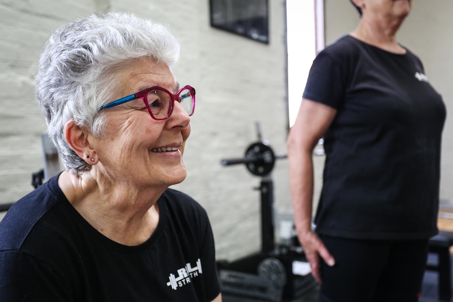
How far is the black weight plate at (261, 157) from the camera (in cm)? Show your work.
Opposite edges: (260, 141), (260, 176)
Physical span ≈ 22.7 cm
Span in the image = 176 − 141 = 35 px
Focal length ≈ 410 px
Depth = focal length × physical span / span in the image = 410 × 22.7 / 35 = 265.9 cm
